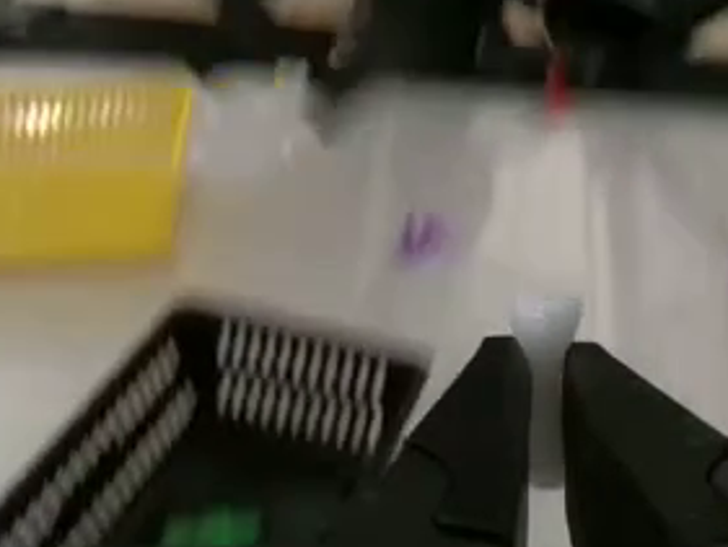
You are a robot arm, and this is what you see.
distance from camera to the point at 286,29?
A) 0.246m
B) 0.687m
C) 0.347m
D) 0.488m
Answer:
B)
between the point at 540,257 and the point at 493,418 which is further from camera
A) the point at 493,418
B) the point at 540,257
Answer:
B)
What's the z-distance of the point at 547,268 from the camera?
A) 0.294m
B) 0.458m
Answer:
B)
If I'm looking through this camera, how far away is the point at 636,200?
A) 0.293m
B) 0.098m
C) 0.170m
D) 0.507m
Answer:
D)
